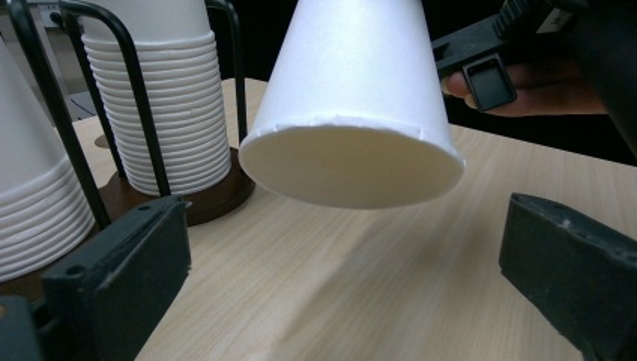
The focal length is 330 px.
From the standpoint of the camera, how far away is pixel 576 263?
0.210ft

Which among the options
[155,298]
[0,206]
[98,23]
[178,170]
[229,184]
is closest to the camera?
[155,298]

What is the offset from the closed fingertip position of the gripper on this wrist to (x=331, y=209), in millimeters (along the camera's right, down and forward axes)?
(0, 14, 124)

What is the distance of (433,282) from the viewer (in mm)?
184

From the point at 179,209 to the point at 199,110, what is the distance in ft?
0.459

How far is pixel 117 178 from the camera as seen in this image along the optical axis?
24.0 centimetres

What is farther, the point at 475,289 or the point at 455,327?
the point at 475,289

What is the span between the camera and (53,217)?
164 millimetres

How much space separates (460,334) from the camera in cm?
15.6

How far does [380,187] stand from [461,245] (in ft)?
0.391

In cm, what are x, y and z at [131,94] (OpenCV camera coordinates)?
(-10.6, -4.9, 18.4)

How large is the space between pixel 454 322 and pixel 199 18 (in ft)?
0.715

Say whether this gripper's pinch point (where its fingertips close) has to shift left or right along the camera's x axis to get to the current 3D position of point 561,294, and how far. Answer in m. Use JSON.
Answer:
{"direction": "right", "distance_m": 0.041}

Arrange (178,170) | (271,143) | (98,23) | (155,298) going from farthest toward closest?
(178,170) > (98,23) > (271,143) > (155,298)

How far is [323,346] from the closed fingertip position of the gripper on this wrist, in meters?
0.077

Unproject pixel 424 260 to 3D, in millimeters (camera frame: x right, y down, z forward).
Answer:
(64, 48, 197)

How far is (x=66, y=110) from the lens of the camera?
0.149 m

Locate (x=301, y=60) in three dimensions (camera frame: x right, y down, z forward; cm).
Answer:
(-0.6, -4.0, 10.9)

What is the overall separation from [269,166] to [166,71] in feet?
0.363

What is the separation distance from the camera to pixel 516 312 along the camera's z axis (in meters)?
0.169

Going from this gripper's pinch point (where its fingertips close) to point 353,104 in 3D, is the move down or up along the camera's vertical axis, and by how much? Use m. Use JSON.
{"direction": "up", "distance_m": 0.029}

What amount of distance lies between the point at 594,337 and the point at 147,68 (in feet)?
0.681

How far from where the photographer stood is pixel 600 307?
0.197 feet

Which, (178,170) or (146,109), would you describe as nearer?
(146,109)

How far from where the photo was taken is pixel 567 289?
66 mm

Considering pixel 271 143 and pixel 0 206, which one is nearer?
pixel 271 143

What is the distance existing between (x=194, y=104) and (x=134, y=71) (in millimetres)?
43
